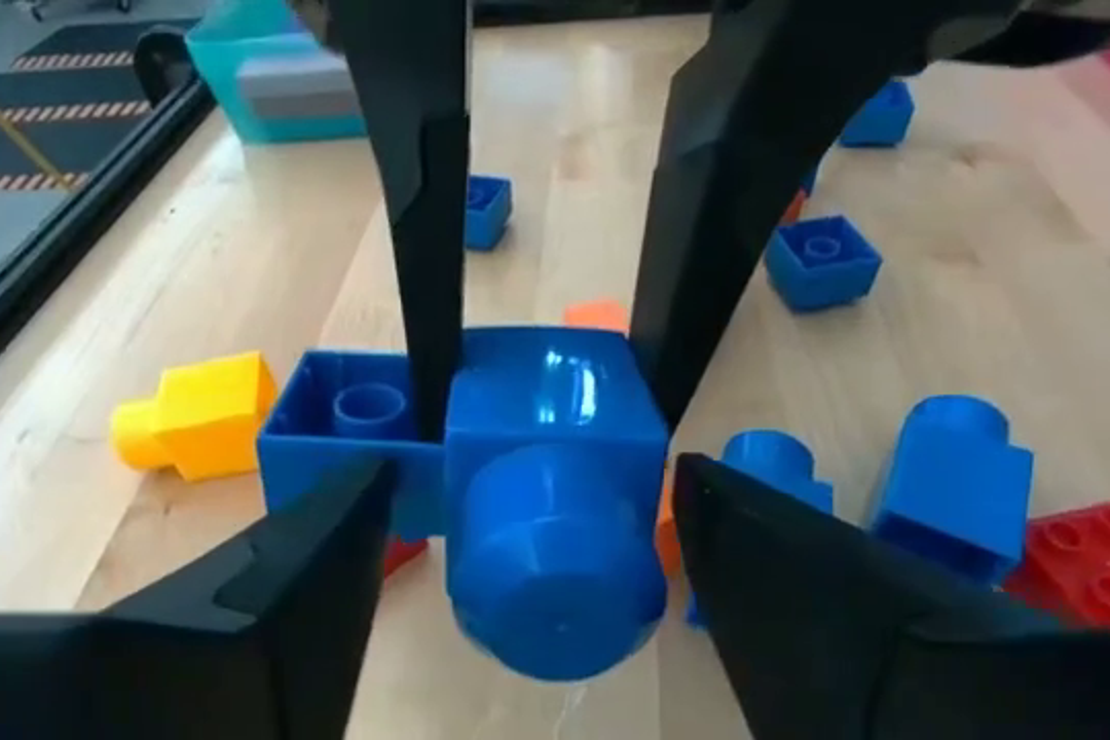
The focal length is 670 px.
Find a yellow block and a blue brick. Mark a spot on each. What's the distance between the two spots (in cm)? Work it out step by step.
Yellow block: pixel (190, 428), depth ≈ 22.7 cm
Blue brick: pixel (488, 188), depth ≈ 32.6 cm
Offset across the image ≈ 15.2 cm
Depth offset = 32.6 - 22.7 = 9.9 cm
Total distance = √(offset across the image² + depth offset²) = √(15.2² + 9.9²) = 18.1 cm
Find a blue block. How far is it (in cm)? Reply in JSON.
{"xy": [948, 512], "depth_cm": 17.3}
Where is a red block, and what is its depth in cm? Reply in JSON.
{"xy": [1067, 578], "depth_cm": 16.9}
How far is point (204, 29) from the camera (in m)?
0.409
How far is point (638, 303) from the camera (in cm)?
11.7
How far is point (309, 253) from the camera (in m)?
0.343
